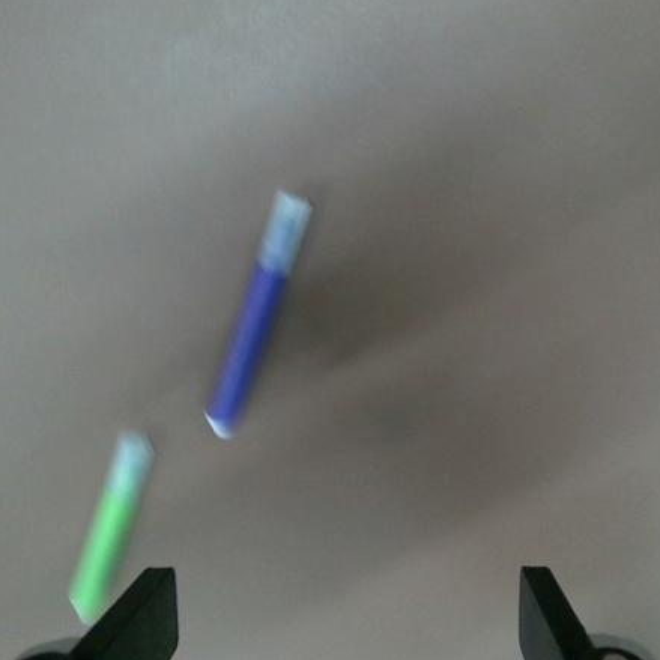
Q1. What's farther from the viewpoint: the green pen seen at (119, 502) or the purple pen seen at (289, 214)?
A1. the green pen

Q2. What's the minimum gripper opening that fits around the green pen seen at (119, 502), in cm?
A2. approximately 2.3 cm

